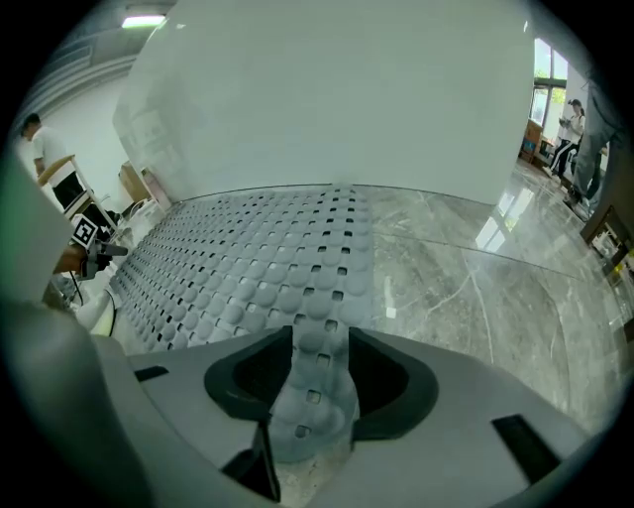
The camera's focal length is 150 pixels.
Can you see the mat? Write 1 for yes and 0 for no.
1
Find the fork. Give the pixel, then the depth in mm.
Not in frame.
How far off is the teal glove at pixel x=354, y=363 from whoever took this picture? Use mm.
No teal glove visible.
